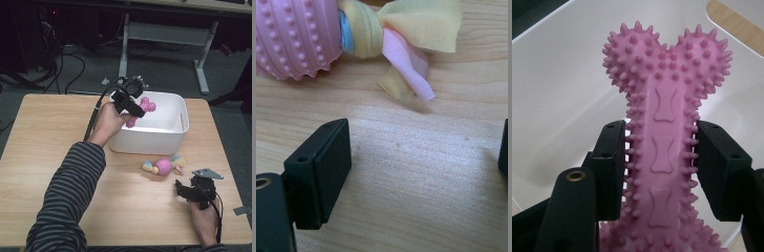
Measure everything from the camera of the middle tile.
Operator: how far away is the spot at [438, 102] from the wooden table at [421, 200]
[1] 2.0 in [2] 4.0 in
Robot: 1
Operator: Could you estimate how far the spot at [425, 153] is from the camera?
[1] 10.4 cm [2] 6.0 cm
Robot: 1
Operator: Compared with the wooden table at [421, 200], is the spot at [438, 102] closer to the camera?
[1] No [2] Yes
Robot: 1
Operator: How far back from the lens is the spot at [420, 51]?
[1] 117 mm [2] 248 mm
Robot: 1
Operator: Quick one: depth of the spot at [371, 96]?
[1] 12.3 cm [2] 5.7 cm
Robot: 1
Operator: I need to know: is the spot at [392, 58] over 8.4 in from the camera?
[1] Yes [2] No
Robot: 2
